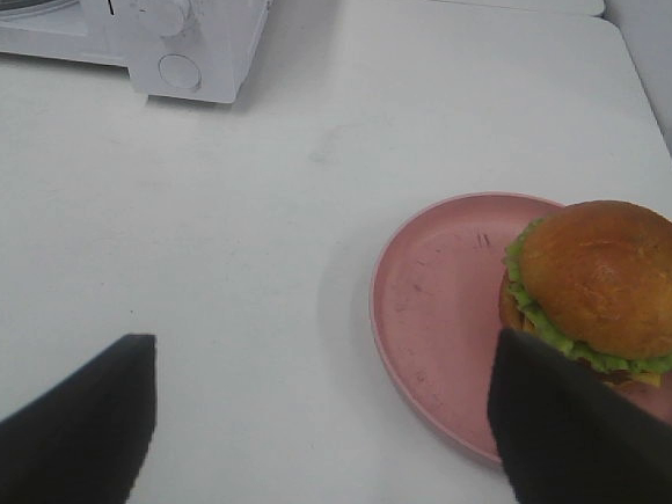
the burger at [601, 286] vs the surface at [496, 15], which is further away
Answer:
The surface at [496, 15]
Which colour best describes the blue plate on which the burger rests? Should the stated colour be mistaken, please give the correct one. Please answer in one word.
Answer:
Pink
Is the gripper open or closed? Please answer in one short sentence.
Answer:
The gripper is open.
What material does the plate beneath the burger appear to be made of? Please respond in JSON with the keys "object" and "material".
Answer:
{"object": "plate", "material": "plastic"}
